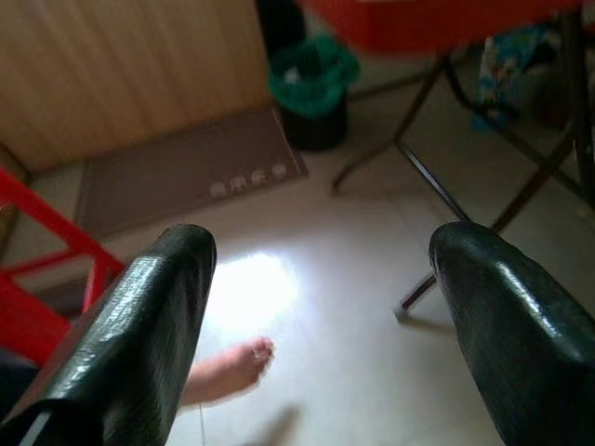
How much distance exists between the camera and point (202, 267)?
9.0 centimetres

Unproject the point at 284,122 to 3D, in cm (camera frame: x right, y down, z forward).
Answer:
(-4.6, -28.4, 111.9)

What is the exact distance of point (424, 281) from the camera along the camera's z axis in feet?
2.451

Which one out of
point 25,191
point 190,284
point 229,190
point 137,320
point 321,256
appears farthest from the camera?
point 229,190

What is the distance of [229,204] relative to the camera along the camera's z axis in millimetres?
1042

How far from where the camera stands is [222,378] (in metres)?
0.585

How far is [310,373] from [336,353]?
6.4cm

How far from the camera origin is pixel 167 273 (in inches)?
2.83

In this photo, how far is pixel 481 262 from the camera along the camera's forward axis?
78 millimetres

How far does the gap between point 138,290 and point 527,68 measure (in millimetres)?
1211

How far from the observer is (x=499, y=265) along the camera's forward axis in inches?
2.89

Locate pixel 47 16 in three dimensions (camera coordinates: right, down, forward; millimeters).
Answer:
(-662, -528, 992)

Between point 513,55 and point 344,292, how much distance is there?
756 millimetres

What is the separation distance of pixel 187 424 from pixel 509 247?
78.8 centimetres

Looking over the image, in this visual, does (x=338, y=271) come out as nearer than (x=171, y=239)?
No

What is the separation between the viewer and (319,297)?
0.838 meters

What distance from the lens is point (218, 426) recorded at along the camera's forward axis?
2.324 ft

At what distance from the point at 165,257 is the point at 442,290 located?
7.0 cm

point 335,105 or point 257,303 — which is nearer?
point 257,303

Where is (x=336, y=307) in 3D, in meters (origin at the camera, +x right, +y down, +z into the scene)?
(0.077, 0.192, 0.819)

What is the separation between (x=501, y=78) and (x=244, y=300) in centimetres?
89.8

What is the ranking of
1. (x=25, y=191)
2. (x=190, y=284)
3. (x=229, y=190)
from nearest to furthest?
(x=190, y=284), (x=25, y=191), (x=229, y=190)

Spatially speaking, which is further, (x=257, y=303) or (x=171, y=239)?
(x=257, y=303)
